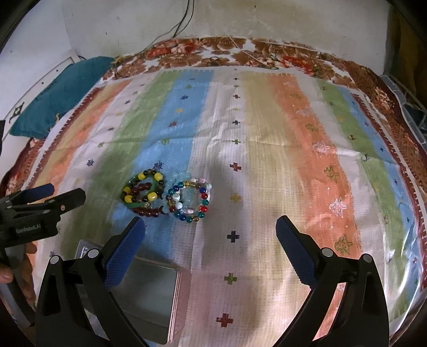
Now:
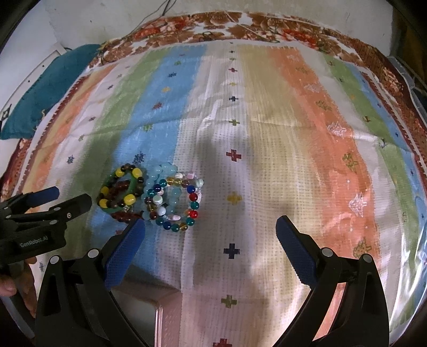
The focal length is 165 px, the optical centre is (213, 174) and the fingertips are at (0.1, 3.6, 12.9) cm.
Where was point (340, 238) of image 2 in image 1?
[321, 233]
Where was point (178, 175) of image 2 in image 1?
[193, 180]
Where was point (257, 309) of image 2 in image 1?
[253, 285]
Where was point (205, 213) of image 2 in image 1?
[213, 209]
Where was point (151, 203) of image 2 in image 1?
[171, 199]
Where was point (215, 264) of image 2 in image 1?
[220, 247]
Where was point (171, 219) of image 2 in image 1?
[186, 212]
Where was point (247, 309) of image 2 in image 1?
[246, 284]
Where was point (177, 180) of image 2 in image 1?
[192, 183]
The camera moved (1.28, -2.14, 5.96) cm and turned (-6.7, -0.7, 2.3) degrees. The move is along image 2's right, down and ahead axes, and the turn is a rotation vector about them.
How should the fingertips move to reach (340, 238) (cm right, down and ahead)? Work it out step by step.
Same point in image 1: (321, 233)
Lens distortion: too large to triangulate
Depth by eye ≈ 15.0 cm
Right of the camera ≈ 16.2 cm
Down from the camera ≈ 8.1 cm
From the fingertips = (right, down, depth) − fingertips = (16.2, 8.1, 15.0) − (0.1, 3.6, 12.9) = (16.1, 4.5, 2.1) cm
Between the fingers? no
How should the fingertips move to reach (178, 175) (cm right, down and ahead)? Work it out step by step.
Same point in image 1: (193, 180)
Lens distortion: small
With the camera's turn undone = (193, 180) rotated by (6.7, 0.7, -2.3) degrees = (195, 161)
Shift in x = 195 − 178 = 17 px
Pixels from centre = 195 − 213 = -18 px
Depth = (focal length × move right − pixels from centre × move ahead) / shift = (165 × 1.28 − (-18) × 5.96) / 17 = (211.2 − (-107.28)) / 17 = 318.48 / 17 = 18.7 cm
Right of the camera = (x − centre x) × depth / focal length = (178 − 213) × 18.7 / 165 = -4.0 cm
Down from the camera = (y − centre y) × depth / focal length = (175 − 174) × 18.7 / 165 = 0.1 cm
From the fingertips = (right, down, depth) − fingertips = (-4.0, 0.1, 18.7) − (0.1, 3.6, 12.9) = (-4.1, -3.5, 5.8) cm
Between the fingers? no
